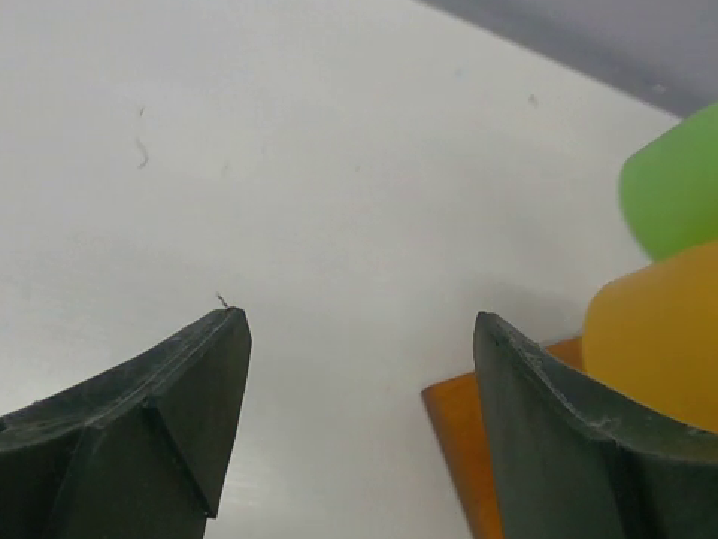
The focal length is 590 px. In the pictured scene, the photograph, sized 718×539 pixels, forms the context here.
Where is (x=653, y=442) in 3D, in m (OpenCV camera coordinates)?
(0.034, 0.020, 0.067)

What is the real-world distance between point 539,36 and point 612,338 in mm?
482

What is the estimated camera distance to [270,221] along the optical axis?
0.424m

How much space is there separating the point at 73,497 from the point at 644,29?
2.235 ft

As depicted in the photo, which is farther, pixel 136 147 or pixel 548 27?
pixel 548 27

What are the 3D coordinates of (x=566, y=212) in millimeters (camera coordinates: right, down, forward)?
(191, -52, 528)

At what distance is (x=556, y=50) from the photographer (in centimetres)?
62.3

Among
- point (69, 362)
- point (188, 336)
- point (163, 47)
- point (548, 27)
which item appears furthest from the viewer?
point (548, 27)

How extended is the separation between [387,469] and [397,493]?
1.6cm

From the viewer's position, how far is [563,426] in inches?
3.00

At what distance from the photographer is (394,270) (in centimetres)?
44.2

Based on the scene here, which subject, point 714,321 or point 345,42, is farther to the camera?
point 345,42

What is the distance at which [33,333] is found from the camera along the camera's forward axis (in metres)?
0.344

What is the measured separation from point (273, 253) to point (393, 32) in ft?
0.872

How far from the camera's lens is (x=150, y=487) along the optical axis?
8.8 centimetres

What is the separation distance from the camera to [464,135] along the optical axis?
0.523 m

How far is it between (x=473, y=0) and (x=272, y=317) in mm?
411

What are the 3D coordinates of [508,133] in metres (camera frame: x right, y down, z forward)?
(0.141, -0.128, 0.544)

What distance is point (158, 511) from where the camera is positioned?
0.092 metres

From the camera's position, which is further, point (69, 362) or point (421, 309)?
point (421, 309)

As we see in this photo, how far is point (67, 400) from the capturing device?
0.289ft

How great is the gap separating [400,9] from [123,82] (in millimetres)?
278

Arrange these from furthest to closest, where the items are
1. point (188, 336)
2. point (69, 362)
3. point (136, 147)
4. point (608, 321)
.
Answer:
point (136, 147) > point (69, 362) > point (608, 321) > point (188, 336)
